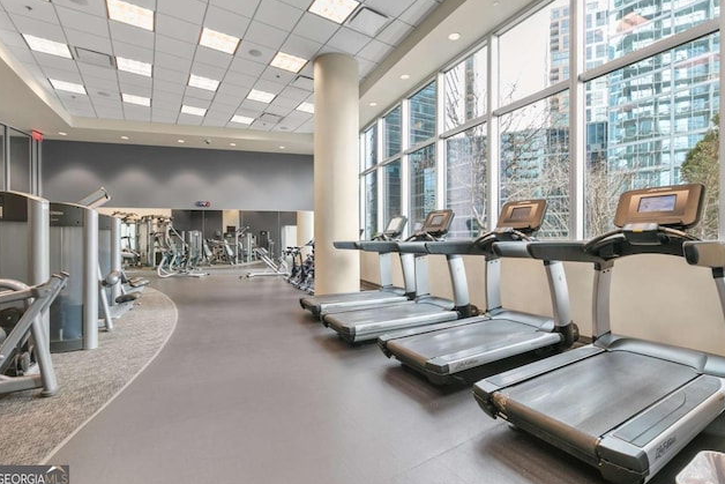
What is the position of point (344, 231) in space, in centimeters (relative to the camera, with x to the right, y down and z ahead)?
(-29, -17, 578)

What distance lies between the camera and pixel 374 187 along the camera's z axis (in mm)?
8471

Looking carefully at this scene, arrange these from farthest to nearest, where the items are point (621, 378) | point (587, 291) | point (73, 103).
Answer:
point (73, 103)
point (587, 291)
point (621, 378)

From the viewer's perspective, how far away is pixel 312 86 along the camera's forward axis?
23.5ft

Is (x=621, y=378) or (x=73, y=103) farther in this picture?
(x=73, y=103)

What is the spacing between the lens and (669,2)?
303cm

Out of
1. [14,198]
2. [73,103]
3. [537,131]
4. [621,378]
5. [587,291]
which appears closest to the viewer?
[621,378]

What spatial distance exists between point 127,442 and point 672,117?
453 centimetres

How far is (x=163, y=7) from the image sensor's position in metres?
4.70

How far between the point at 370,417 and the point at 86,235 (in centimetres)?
302

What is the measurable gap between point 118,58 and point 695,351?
8.28m

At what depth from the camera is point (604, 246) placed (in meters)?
2.31

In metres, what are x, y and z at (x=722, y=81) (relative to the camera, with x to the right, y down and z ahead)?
(2.63, -1.17, 2.60)

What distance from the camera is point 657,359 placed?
232 cm

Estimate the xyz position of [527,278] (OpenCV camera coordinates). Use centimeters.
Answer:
(185, 42, 401)

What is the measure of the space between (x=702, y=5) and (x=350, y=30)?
3.96 meters

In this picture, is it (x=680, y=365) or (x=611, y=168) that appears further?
(x=611, y=168)

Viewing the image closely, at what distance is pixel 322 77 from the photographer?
5931 mm

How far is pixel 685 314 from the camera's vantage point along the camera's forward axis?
2704 mm

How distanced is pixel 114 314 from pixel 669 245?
538 cm

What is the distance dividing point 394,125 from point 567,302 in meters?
5.64

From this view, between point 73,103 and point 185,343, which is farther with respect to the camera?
point 73,103

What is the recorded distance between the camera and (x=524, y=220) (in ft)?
10.7
